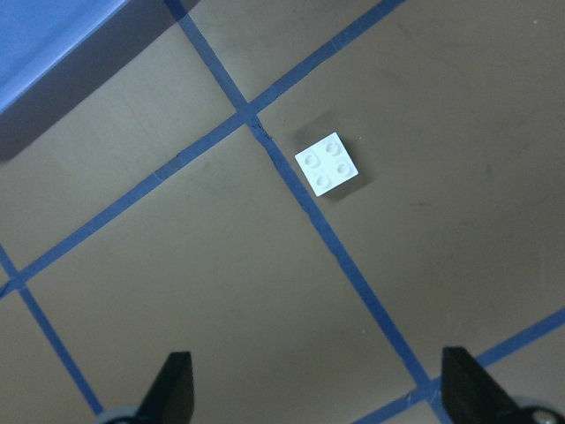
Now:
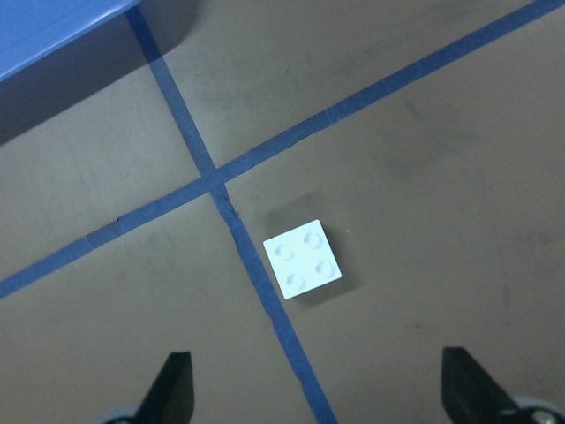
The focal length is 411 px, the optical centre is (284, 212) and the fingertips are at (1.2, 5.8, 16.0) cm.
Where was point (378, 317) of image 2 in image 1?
[390, 201]
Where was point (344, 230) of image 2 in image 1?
[357, 138]
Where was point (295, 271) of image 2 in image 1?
[322, 174]
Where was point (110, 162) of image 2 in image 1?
[162, 110]
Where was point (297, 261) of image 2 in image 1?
[322, 167]
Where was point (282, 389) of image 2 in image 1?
[322, 263]
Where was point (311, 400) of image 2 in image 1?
[345, 268]
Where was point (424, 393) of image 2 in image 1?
[430, 252]
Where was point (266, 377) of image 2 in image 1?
[309, 257]
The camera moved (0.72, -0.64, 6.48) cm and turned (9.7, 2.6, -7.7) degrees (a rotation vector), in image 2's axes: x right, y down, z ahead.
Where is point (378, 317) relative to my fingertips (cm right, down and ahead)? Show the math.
Match in image 1: (390, 201)
Lens distortion: small
Without the rotation = (390, 201) rotated by (-9.7, -2.6, 7.7) degrees = (367, 284)
Shift in y = 284 − 317 = -33 px
Pixels from centre = 284 − 212 = 72 px
Depth = (focal length × move down − pixels from centre × move ahead) / shift = (411 × (-0.64) − 72 × 6.48) / (-33) = (-263.04 − 466.56) / (-33) = -729.6 / (-33) = 22.1 cm
Right of the camera = (x − centre x) × depth / focal length = (378 − 284) × 22.1 / 411 = 5.1 cm
Down from the camera = (y − centre y) × depth / focal length = (317 − 212) × 22.1 / 411 = 5.6 cm
Offset = (right, down, depth) − fingertips = (5.1, 5.6, 22.1) − (1.2, 5.8, 16.0) = (3.9, -0.2, 6.1) cm
If I closed now, would that point be between the fingertips? no
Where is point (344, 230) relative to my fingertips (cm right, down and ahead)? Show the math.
Match in image 1: (357, 138)
Lens distortion: small
Without the rotation = (357, 138) rotated by (-9.7, -2.6, 7.7) degrees = (341, 217)
Shift in y = 217 − 230 = -13 px
Pixels from centre = 217 − 212 = 5 px
Depth = (focal length × move down − pixels from centre × move ahead) / shift = (411 × (-0.64) − 5 × 6.48) / (-13) = (-263.04 − 32.4) / (-13) = -295.44 / (-13) = 22.7 cm
Right of the camera = (x − centre x) × depth / focal length = (344 − 284) × 22.7 / 411 = 3.3 cm
Down from the camera = (y − centre y) × depth / focal length = (230 − 212) × 22.7 / 411 = 1.0 cm
Offset = (right, down, depth) − fingertips = (3.3, 1.0, 22.7) − (1.2, 5.8, 16.0) = (2.1, -4.8, 6.7) cm
If I closed now, would that point be between the fingertips? no
